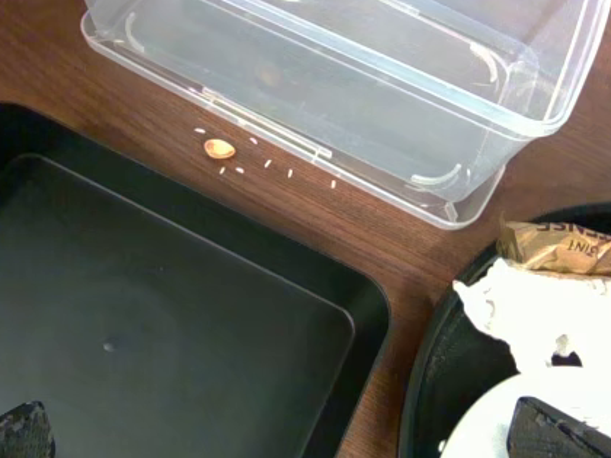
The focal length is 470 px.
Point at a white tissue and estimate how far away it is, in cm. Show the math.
Pixel: (553, 314)
Edges: (549, 365), (563, 279)
Span in pixels = sqrt((563 - 549)**2 + (365 - 279)**2) = 87 px
Actual span ~ 5.2 cm
Distance from the camera = focal length * actual span / span in pixels = 470 * 5.2 / 87 = 28.1 cm
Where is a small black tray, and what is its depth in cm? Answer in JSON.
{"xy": [463, 364], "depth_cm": 28.3}
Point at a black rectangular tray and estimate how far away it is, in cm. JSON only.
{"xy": [45, 278], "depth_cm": 28.1}
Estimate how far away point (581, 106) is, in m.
0.379
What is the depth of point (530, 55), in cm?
36.5
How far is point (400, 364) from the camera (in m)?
0.286
